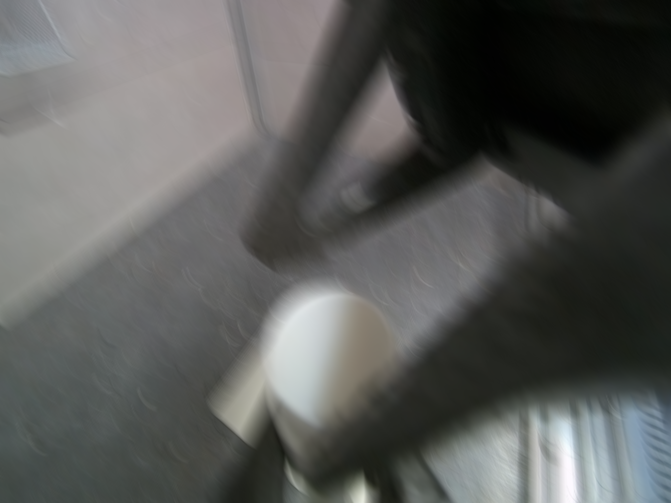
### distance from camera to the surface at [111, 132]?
The depth is 50.6 cm.

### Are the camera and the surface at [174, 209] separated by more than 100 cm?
no

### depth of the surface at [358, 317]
Around 5.3 cm.

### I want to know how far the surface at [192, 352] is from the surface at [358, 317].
About 40.5 cm apart.

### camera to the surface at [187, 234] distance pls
53.7 cm from the camera.

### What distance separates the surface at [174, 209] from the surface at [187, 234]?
That's roughly 8.8 cm.

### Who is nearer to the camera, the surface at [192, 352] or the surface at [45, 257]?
The surface at [192, 352], by the look of it.

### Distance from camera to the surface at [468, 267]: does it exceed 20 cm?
yes

